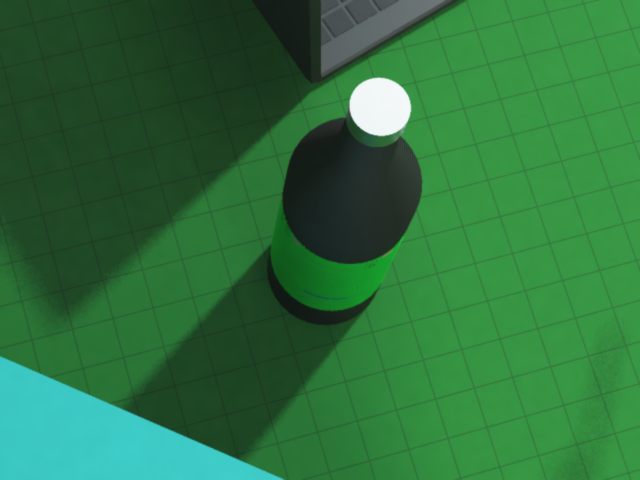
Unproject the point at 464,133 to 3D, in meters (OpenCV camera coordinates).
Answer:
(0.099, -0.073, 1.133)

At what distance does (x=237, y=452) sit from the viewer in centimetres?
105.8

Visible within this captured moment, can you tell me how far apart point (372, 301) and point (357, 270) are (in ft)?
0.453

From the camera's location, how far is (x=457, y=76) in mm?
1145

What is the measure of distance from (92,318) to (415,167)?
27.3cm

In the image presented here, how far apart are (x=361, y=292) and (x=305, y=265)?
0.061 m

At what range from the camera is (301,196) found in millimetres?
903

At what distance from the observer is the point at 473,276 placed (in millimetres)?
1105

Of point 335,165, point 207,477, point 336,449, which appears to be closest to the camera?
point 207,477

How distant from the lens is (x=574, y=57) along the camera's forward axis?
45.55 inches

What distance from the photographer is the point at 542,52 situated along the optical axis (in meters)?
1.156

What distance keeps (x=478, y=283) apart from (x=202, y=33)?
0.255m

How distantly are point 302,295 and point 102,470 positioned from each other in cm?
32.6

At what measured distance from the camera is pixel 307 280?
99.7cm

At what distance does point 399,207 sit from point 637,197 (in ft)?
0.954

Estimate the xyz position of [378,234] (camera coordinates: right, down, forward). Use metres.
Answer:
(0.032, -0.003, 0.905)

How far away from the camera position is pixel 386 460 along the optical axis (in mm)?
1065

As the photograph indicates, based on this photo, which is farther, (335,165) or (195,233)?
(195,233)

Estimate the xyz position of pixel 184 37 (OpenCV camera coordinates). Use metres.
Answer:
(-0.093, -0.139, 1.135)

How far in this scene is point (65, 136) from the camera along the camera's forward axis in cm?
110.7

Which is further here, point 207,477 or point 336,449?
point 336,449

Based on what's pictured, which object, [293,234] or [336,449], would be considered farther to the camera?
[336,449]

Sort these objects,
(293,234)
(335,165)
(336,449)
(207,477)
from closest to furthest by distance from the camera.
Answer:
1. (207,477)
2. (335,165)
3. (293,234)
4. (336,449)
